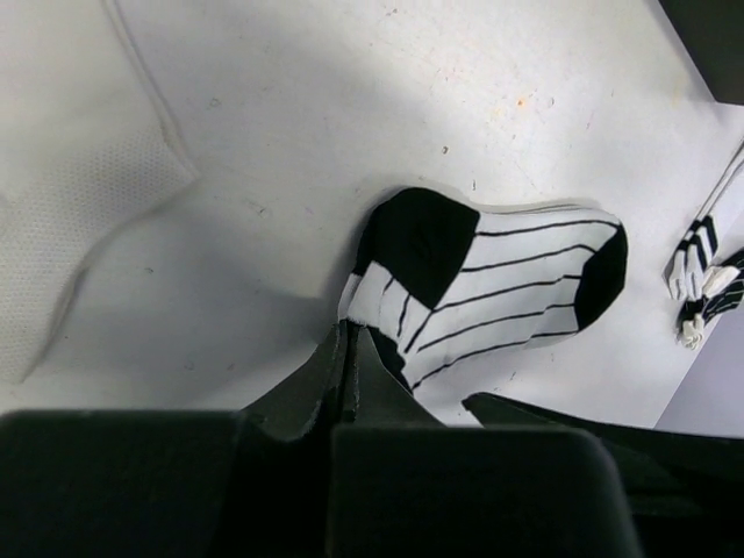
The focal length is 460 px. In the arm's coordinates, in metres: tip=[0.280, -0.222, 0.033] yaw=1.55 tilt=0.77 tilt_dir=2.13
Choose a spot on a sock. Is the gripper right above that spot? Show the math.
Sock: pixel (453, 281)
Spot straight below the gripper: (314, 306)
Gap right in the picture ≈ 0.066 m
Gap up in the picture ≈ -0.008 m (measured parallel to the ground, though from here the point appears above the landing spot)
Picture right, in the arm's axes = (cos(yaw), sin(yaw)) = (cos(1.55), sin(1.55)) = (0.021, 1.000)
Picture up, in the arm's axes = (-sin(yaw), cos(yaw)) = (-1.000, 0.021)
Move = gap right × picture right + gap up × picture up = 0.066 × (0.021, 1.000) + (-0.008) × (-1.000, 0.021) = (0.009, 0.066) m
New position = tip + move = (0.280, -0.222) + (0.009, 0.066) = (0.289, -0.156) m
Distance to move = √(0.009² + 0.066²) = 0.067 m
Lined up (within 0.02 m)? 0.067 ≥ 0.02, so no
